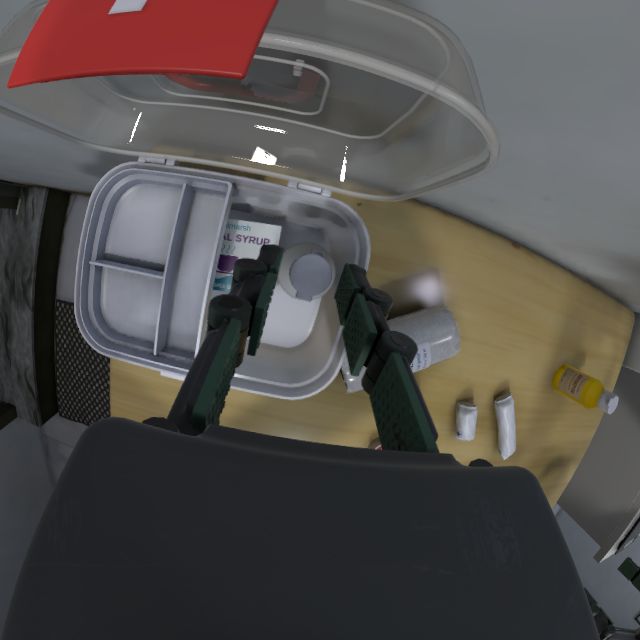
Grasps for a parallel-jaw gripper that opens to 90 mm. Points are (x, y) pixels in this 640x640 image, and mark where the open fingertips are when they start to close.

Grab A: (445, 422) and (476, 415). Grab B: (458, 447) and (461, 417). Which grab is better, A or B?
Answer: A

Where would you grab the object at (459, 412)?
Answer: [[439, 428], [480, 414]]

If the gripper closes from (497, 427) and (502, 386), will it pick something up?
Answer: No

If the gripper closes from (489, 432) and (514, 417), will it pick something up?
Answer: Yes

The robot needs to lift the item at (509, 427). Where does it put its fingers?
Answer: [[482, 436], [519, 421]]

